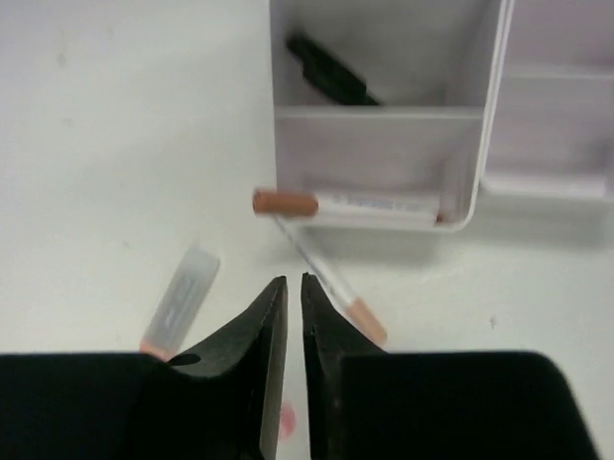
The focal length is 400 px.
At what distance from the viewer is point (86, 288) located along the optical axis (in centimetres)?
28.3

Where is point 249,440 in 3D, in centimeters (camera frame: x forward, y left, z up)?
(6.3, 0.9, -3.4)

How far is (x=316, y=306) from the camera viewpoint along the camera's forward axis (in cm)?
10.8

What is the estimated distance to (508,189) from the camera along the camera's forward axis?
24.3 cm

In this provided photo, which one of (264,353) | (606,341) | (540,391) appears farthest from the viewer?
(606,341)

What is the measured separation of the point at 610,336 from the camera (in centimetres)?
23.1

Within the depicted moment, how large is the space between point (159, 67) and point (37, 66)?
0.10m

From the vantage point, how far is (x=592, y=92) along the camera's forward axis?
0.24m

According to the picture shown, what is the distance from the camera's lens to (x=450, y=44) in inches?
7.66

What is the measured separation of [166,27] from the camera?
28.8cm

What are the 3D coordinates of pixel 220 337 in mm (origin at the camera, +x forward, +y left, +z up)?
(89, 20, -24)

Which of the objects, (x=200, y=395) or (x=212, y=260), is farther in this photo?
(x=212, y=260)

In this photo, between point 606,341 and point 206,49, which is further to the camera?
point 206,49

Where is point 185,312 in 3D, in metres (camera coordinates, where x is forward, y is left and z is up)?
(0.269, 0.083, -0.057)

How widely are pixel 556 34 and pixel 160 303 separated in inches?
11.64

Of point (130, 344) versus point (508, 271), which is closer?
point (508, 271)

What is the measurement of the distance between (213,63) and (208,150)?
6.4 centimetres

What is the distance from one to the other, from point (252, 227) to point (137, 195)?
8.9 centimetres

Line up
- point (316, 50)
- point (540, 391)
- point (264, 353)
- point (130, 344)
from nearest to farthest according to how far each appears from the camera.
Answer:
point (540, 391), point (264, 353), point (316, 50), point (130, 344)

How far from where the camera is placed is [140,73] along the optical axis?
289 mm

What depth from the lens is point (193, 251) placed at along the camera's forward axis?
0.892ft

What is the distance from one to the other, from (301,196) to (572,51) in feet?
0.60

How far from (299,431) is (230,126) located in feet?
0.69
